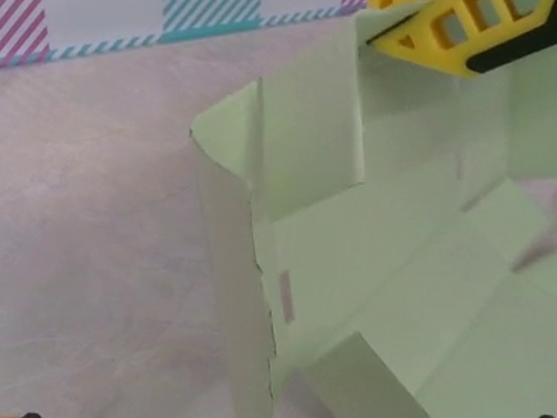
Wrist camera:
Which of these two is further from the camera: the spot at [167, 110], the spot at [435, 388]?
The spot at [167, 110].
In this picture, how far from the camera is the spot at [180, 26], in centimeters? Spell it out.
Forty-eight centimetres.
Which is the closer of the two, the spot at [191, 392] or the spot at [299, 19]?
The spot at [191, 392].
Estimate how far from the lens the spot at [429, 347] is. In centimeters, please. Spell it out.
Twenty-six centimetres.
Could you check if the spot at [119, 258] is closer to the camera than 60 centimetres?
Yes.
